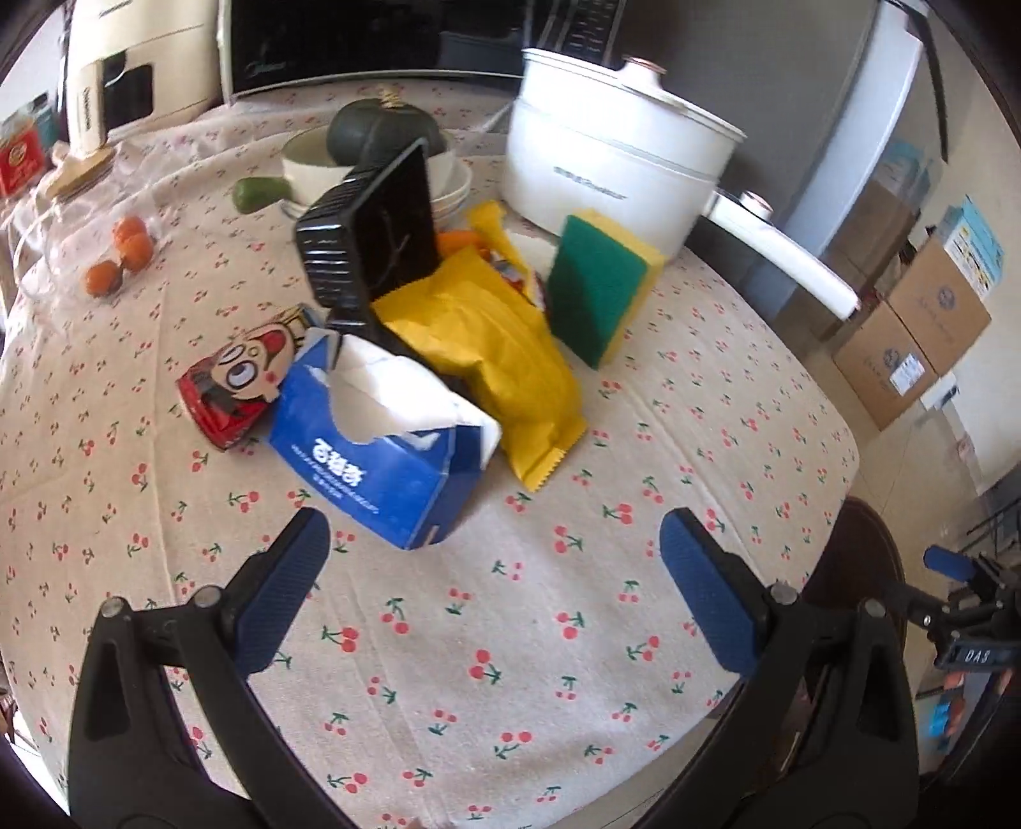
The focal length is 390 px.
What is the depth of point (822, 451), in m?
0.259
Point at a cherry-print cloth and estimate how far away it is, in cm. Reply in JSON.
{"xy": [494, 674], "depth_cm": 14.5}
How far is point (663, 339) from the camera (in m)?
0.297
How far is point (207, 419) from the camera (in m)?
0.150
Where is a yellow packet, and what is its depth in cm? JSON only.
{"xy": [462, 317], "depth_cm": 17.5}
